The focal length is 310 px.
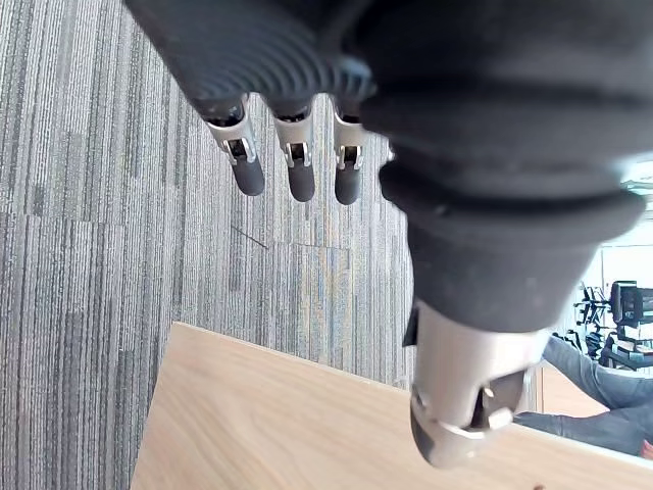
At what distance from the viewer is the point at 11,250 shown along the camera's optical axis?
17.86 inches

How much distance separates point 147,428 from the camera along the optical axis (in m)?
0.518

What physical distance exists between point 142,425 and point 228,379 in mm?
339

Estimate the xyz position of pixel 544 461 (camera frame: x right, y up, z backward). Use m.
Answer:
(0.104, -0.104, -0.153)

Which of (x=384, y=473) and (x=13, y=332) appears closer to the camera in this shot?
(x=384, y=473)

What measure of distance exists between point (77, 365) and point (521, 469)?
0.631 meters

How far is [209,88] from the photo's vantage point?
73mm

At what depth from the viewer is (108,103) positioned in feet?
1.785

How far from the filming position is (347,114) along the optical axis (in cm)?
11.4

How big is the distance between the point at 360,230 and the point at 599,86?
3.243 feet

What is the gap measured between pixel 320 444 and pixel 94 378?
0.483 m

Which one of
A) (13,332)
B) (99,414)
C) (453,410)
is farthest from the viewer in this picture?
(99,414)

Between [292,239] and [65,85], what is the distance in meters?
0.518

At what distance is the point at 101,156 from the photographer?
536 mm

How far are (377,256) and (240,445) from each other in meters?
0.819

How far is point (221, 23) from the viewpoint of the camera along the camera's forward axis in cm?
5.1

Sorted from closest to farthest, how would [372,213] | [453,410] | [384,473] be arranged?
1. [453,410]
2. [384,473]
3. [372,213]

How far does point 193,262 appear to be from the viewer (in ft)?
2.106

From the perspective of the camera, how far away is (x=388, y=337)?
1.117 meters

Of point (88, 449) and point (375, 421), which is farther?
point (88, 449)

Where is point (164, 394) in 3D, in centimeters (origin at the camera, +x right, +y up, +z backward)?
(-27.9, -23.0, -50.0)

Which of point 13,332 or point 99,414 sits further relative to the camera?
point 99,414

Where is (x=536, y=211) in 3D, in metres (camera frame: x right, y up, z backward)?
(0.029, 0.006, -0.045)
